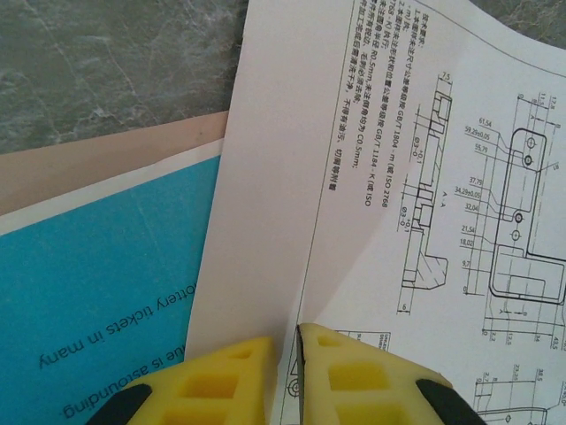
The teal sheet at x=107, y=274 is how far from the camera in cm? Answer in a sentence.
The range from the camera to the teal sheet at x=107, y=274 is 7.7 cm.
The point at x=24, y=183 is how far from the camera in cm? Answer in a sentence.
The range from the camera to the point at x=24, y=183 is 7.1 cm.
The point at x=193, y=331 is how far from the camera in cm? Answer in a sentence.
The range from the camera to the point at x=193, y=331 is 8.5 cm.
The white sheet at x=371, y=134 is how far from the camera in cm? Answer in a sentence.
The range from the camera to the white sheet at x=371, y=134 is 10.2 cm.
The point at x=127, y=251 is how far from the camera in cm? Answer in a sentence.
The range from the camera to the point at x=127, y=251 is 7.9 cm.
